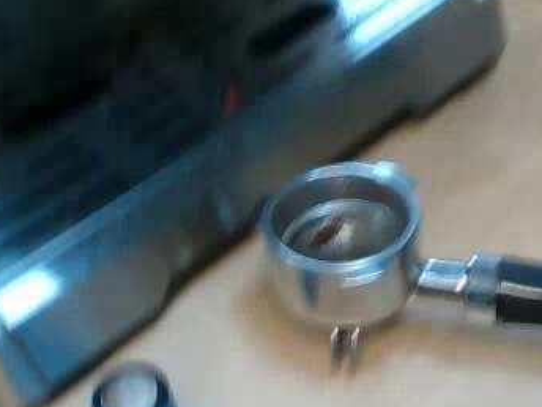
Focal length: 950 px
Work out how far the metal holder at <339, 237> is from the camera's viewpoint.
[A] 9.1 in [B] 14.8 in
Answer: [B]
Of the spot at pixel <92, 327> and the spot at pixel <478, 109>, which sits deeper in the scene?
[A] the spot at pixel <92, 327> [B] the spot at pixel <478, 109>
Answer: [B]
what is distance between the spot at pixel <68, 101> and the metal holder at <339, 237>
[A] 3.1 in [B] 5.6 in
Answer: [B]
